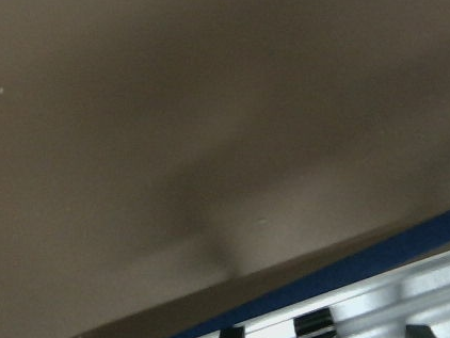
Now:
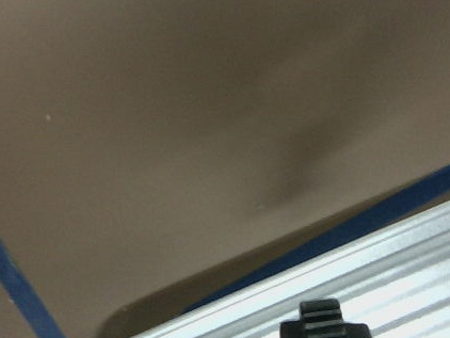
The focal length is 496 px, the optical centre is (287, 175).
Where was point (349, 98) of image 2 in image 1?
[386, 89]
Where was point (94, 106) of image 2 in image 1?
[60, 75]
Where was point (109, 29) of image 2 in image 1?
out of view
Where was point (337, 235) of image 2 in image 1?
[358, 263]
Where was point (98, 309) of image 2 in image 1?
[46, 336]
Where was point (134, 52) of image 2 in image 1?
[116, 11]
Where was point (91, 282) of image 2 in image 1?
[39, 300]
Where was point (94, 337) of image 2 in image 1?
out of view
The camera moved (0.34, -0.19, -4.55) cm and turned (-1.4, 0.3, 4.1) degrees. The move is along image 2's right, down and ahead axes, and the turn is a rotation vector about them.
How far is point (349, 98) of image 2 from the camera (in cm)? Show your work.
Same point in image 1: (386, 89)
Lens distortion: small
With the camera's turn undone = (386, 89) rotated by (1.4, -0.3, -4.1) degrees = (377, 70)
Parallax in x = 377 - 349 = 28 px
Pixels from centre = 377 - 287 = 90 px
Depth = (focal length · move right - pixels from centre · move ahead) / parallax = (496 · 0.34 - 90 · (-4.55)) / 28 = (168.64 - (-409.5)) / 28 = 578.14 / 28 = 20.6 cm
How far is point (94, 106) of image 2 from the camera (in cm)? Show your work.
Same point in image 1: (60, 75)
Lens distortion: small
With the camera's turn undone = (60, 75) rotated by (1.4, -0.3, -4.1) degrees = (49, 79)
Parallax in x = 49 - 94 = -45 px
Pixels from centre = 49 - 287 = -238 px
Depth = (focal length · move right - pixels from centre · move ahead) / parallax = (496 · 0.34 - (-238) · (-4.55)) / (-45) = (168.64 - 1082.9) / (-45) = -914.26 / (-45) = 20.3 cm
